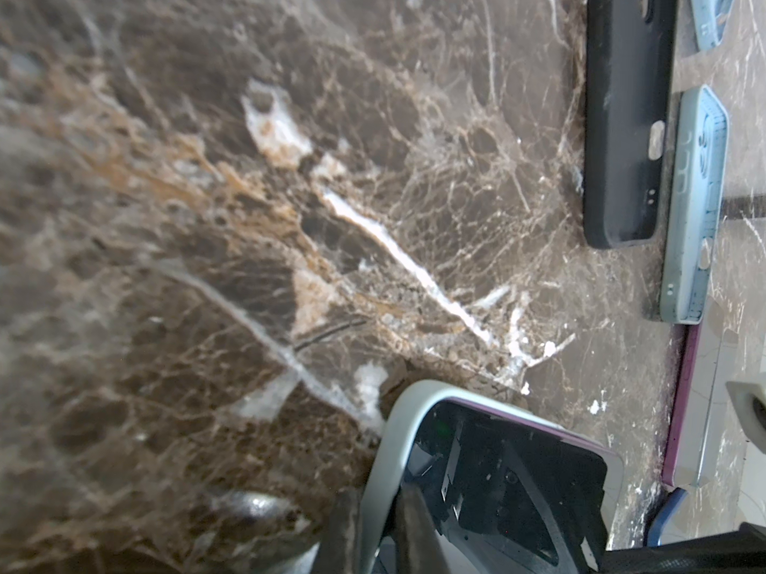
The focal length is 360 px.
Prompt: Moving left or right — which one takes the gripper away from the phone located at (518, 482)?
A) left
B) right
Response: A)

Prompt: Which way do you shift the gripper sideways to narrow the gap between it and the black case located at (629, 40)?
A) right
B) left
Response: A)

Prompt: Which direction in the image, down or up, should the phone located at (518, 482) be moved toward the black case located at (629, 40)?
A) down
B) up
Response: B)

